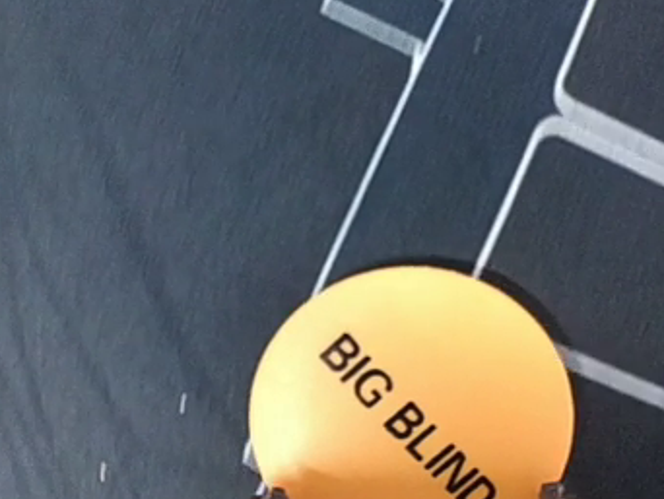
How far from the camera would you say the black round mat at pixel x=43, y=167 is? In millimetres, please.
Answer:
Its depth is about 108 millimetres.
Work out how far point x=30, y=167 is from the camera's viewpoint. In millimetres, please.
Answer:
Its depth is about 108 millimetres.
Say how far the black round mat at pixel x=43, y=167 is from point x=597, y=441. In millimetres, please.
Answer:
That's roughly 102 millimetres.
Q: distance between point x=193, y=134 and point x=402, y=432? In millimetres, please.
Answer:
56 millimetres
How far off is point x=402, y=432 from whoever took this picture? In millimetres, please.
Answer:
Estimated at 96 millimetres.
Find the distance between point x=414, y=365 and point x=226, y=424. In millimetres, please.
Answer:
I'd say 32 millimetres.
